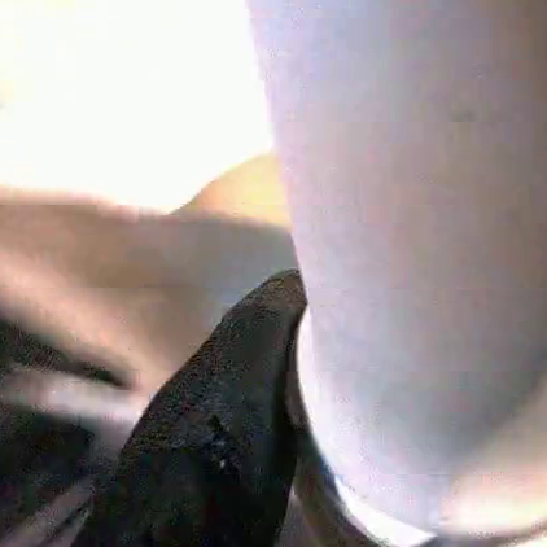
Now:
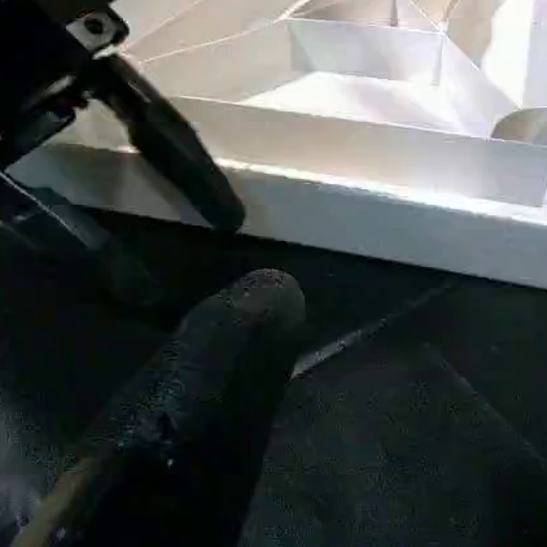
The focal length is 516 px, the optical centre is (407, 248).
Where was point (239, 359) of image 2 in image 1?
on the gripper
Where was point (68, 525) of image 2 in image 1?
on the gripper
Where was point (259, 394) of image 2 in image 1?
on the gripper
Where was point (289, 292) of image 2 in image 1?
on the gripper
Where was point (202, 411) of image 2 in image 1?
on the gripper
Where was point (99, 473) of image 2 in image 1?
on the gripper
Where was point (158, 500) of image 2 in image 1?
on the gripper
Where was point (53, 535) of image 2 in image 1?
on the gripper
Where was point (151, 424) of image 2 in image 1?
on the gripper
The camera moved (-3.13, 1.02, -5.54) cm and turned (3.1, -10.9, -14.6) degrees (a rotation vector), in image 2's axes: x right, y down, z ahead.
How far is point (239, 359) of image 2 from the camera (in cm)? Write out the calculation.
Match in image 1: it moves with the camera, so can't triangulate
Estimated depth: about 7.4 cm
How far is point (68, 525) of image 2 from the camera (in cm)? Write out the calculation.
Match in image 1: it moves with the camera, so can't triangulate
Estimated depth: about 4.9 cm
